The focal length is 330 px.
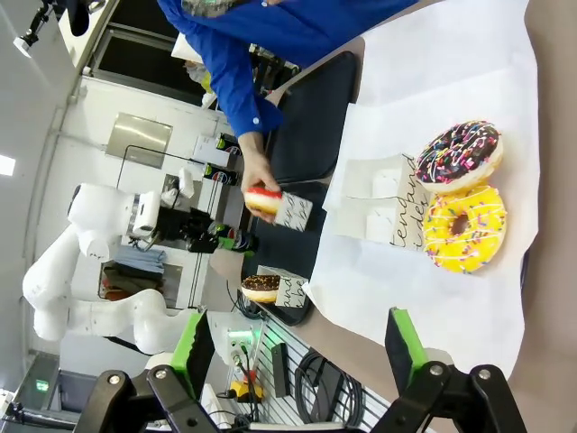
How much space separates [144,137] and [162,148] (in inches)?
11.81

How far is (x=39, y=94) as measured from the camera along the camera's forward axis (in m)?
2.671

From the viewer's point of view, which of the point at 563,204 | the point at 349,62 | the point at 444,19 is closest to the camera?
the point at 563,204

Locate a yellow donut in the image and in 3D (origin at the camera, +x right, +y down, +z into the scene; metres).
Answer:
[464,226], at (0.168, 0.004, 0.282)

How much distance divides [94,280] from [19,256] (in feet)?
3.733

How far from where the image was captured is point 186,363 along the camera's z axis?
0.337 ft

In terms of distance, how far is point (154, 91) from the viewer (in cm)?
404.6

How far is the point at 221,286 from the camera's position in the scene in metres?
4.108

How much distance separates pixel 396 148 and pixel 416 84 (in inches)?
3.82

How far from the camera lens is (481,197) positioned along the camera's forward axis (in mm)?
265

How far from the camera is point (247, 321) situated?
1078mm

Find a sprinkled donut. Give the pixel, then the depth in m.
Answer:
(464, 152), 0.259 m

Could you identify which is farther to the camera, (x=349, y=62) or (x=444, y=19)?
(x=349, y=62)

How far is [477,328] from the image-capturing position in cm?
26.6

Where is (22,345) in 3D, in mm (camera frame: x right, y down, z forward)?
(-3814, 1762, 3303)

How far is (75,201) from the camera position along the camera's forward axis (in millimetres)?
527

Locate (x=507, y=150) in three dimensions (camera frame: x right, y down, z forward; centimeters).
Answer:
(21.6, -7.2, 26.8)

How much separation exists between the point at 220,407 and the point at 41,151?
12.682 feet

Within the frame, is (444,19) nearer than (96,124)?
Yes
